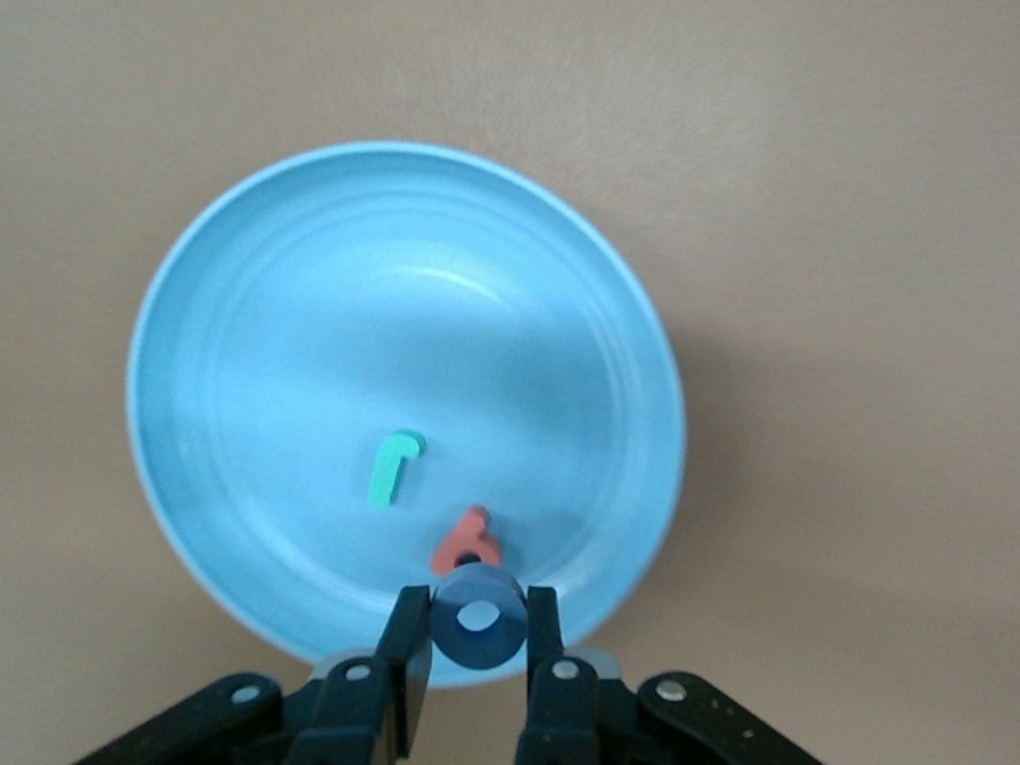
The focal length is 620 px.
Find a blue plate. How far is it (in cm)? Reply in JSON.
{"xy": [373, 290], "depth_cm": 22.4}
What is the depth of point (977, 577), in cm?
23.1
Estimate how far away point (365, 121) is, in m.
0.22
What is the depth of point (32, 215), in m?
0.24
